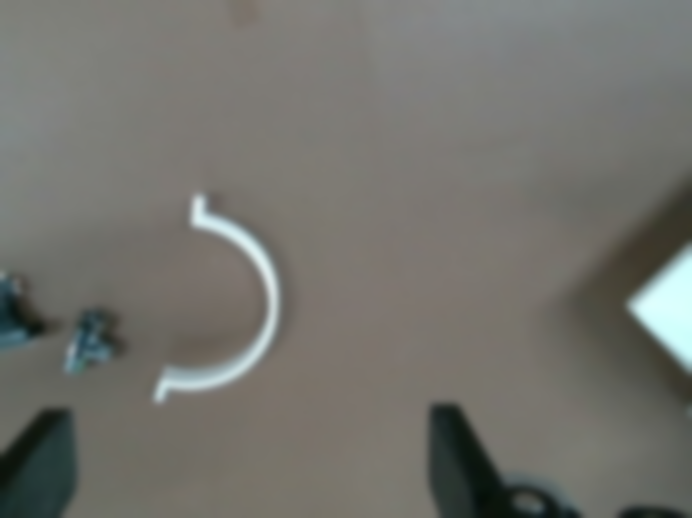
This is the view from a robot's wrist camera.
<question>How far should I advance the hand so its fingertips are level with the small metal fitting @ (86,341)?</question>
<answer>About 0.377 meters along the axis.</answer>
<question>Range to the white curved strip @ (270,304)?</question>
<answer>The white curved strip @ (270,304) sits about 0.546 meters away.</answer>
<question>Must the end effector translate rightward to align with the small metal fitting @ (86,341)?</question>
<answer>no</answer>
